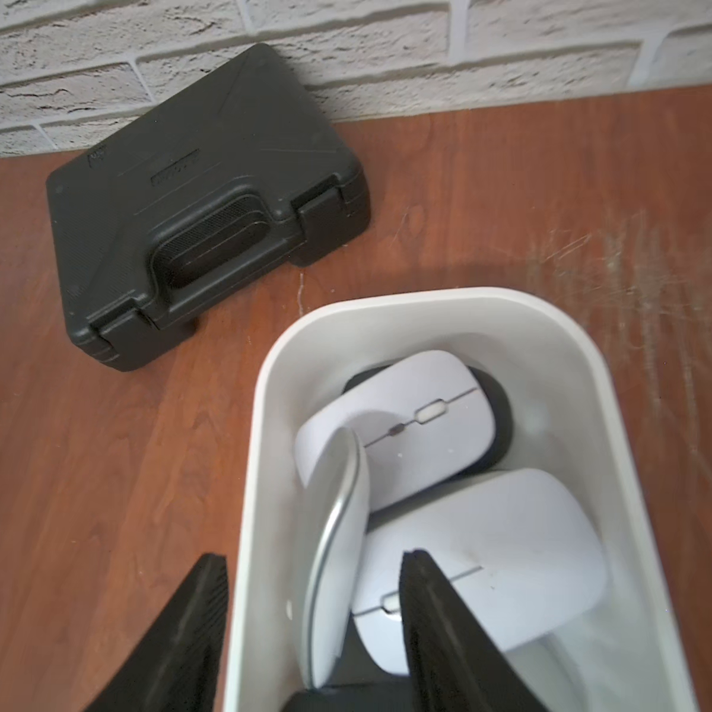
Question: Is the mouse located at (x=416, y=413) on the gripper's line, within 2.8 centimetres? Answer yes or no.
Answer: no

Question: How far must I translate sideways so my jaws align with the storage box located at (x=511, y=334)? Tell me briefly.
Answer: Something like 10.3 centimetres to the right.

Question: How far ahead along the tool axis is the storage box located at (x=511, y=334) from the TCP? Answer in a sentence.
Answer: It's 13.2 centimetres.

Question: How far is the mouse located at (x=416, y=413) from where the picture was taken? Tell me briefly.
Answer: Approximately 19.6 centimetres.

